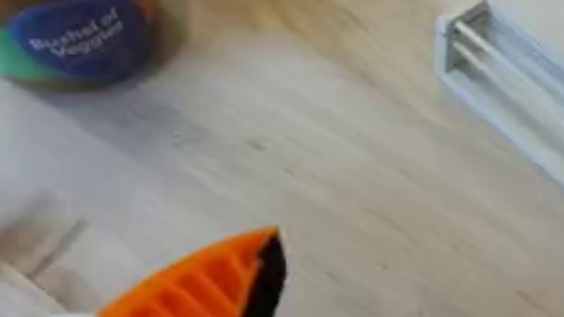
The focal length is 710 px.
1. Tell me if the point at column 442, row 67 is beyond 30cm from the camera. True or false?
true
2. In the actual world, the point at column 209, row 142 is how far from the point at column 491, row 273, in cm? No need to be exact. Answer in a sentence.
Measured point to point, the point at column 209, row 142 and the point at column 491, row 273 are 20cm apart.
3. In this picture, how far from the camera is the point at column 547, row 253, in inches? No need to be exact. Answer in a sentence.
The range from the camera to the point at column 547, row 253 is 16in.
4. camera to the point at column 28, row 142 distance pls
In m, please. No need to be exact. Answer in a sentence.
In camera coordinates, the point at column 28, row 142 has a depth of 0.50m.
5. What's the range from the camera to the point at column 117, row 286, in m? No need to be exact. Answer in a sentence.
The distance from the camera to the point at column 117, row 286 is 0.43m.
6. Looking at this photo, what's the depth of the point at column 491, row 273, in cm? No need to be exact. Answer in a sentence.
The camera sees the point at column 491, row 273 at a depth of 39cm.
